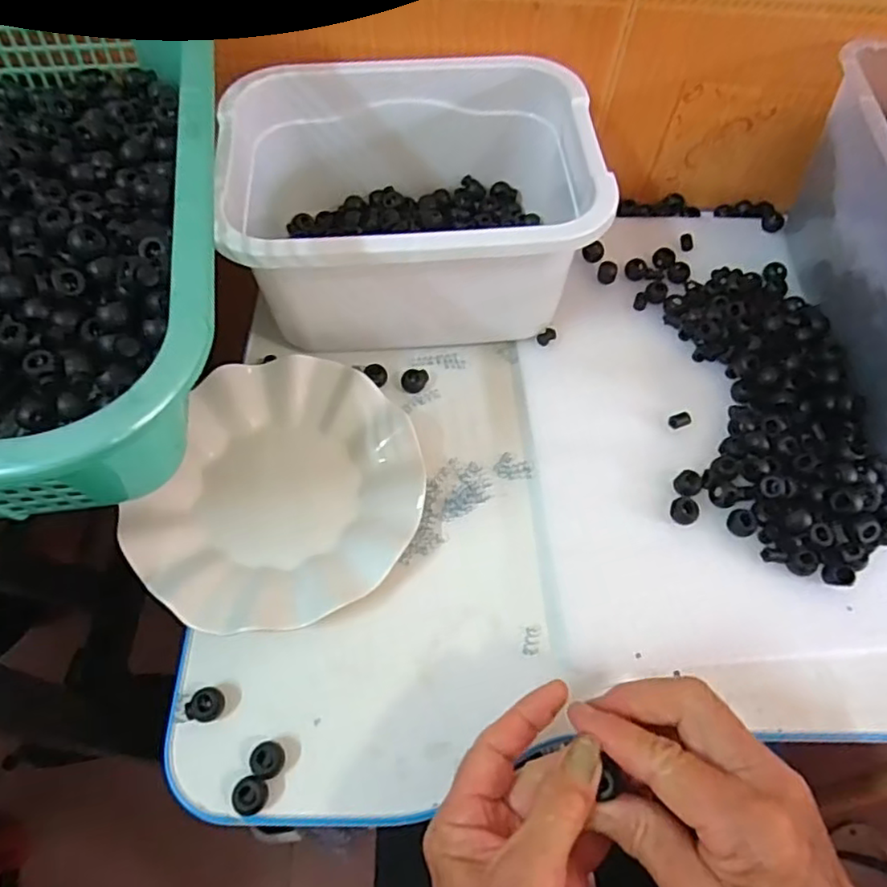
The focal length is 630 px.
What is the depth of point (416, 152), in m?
0.395
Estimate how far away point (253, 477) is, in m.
0.384
